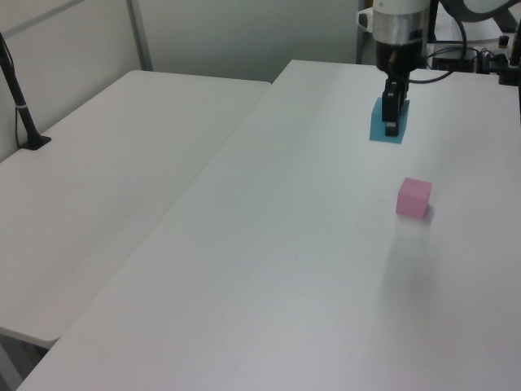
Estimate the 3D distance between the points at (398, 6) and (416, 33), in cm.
5.3
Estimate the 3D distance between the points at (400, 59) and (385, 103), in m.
0.07
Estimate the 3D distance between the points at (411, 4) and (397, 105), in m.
0.16
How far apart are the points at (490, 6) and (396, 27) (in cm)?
14.6
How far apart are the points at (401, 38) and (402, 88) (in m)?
0.10
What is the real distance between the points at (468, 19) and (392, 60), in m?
0.15
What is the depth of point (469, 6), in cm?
66.8
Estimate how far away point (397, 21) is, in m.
0.77
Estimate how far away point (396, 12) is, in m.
0.76
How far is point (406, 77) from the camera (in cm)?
87.7
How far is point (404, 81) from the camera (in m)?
0.86
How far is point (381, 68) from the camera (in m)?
0.84
